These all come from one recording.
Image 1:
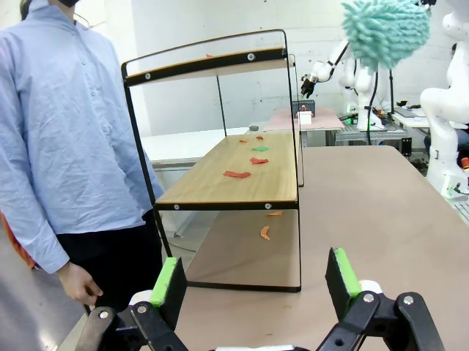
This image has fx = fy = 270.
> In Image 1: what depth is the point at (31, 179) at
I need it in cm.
45.2 centimeters
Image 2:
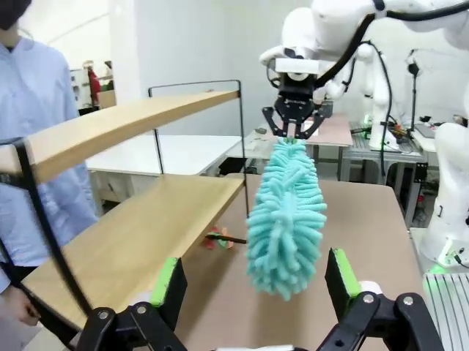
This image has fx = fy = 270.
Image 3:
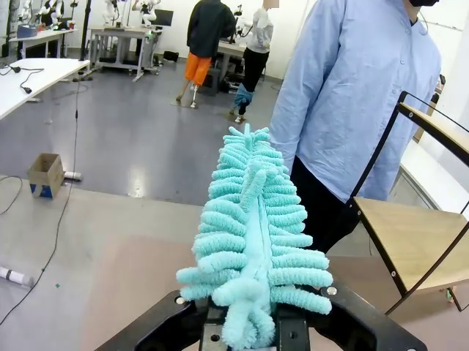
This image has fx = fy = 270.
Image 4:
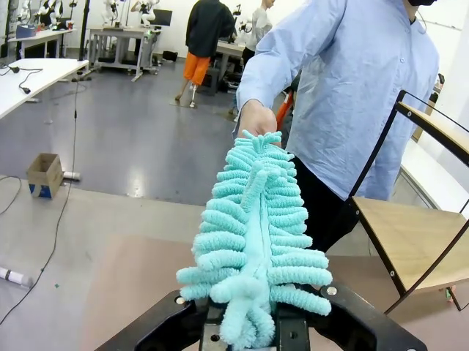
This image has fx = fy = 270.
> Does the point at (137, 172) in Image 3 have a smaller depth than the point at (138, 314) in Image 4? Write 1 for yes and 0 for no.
0
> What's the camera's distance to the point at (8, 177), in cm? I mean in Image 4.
157.0 centimeters
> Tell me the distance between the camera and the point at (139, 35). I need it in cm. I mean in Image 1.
174.3 centimeters
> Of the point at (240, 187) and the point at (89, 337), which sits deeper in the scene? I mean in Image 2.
the point at (240, 187)
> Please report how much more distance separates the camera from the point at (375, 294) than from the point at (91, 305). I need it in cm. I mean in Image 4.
13.6 centimeters
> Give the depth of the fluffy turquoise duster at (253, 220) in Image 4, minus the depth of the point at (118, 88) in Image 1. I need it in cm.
-49.5 centimeters
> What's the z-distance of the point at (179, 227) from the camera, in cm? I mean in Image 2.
39.3 centimeters
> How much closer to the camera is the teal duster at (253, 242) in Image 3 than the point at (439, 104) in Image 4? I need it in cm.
138.0 centimeters
